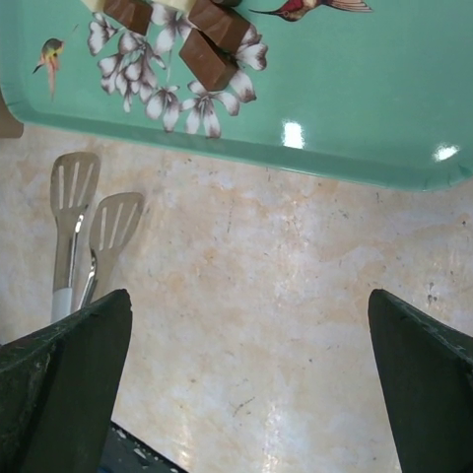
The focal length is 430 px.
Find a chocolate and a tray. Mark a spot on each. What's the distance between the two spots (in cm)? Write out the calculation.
Chocolate: pixel (213, 68), depth ≈ 26.1 cm
Tray: pixel (375, 96), depth ≈ 22.5 cm
Gap across the image ≈ 9.5 cm
Depth gap = 26.1 - 22.5 = 3.6 cm
Distance = √(gap across the image² + depth gap²) = √(9.5² + 3.6²) = 10.2 cm
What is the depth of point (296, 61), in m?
0.247
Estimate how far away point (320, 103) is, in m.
0.243
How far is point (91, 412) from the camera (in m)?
0.111
